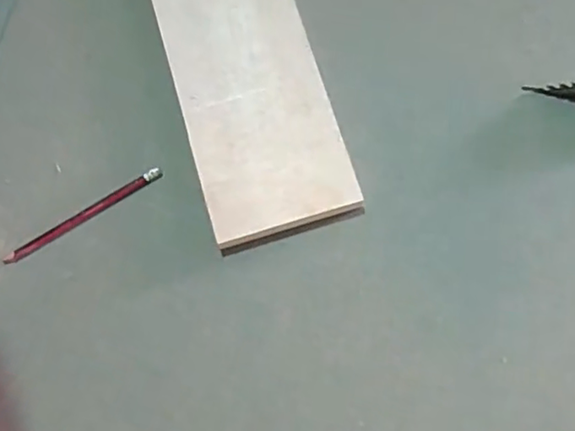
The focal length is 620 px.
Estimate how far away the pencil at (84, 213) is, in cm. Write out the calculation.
Opposite edges: (3, 264), (160, 171)
True size across the line of sight ≈ 15.1 cm
Size in pixels = √((160 − 3)² + (264 − 171)²) = 182 px
Distance from the camera = focal length × true size ÷ size in pixels = 620 × 15.1 ÷ 182 = 51.4 cm
